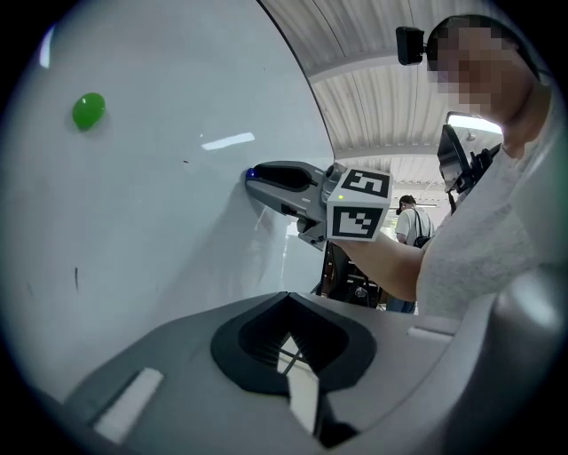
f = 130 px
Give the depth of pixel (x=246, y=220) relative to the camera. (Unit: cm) 21.6 cm
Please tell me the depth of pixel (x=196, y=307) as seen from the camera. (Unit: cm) 13.8 cm
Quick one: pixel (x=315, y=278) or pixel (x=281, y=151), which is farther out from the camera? pixel (x=315, y=278)
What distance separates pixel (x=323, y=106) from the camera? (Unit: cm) 151.7 cm
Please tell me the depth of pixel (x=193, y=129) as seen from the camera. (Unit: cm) 11.3 cm
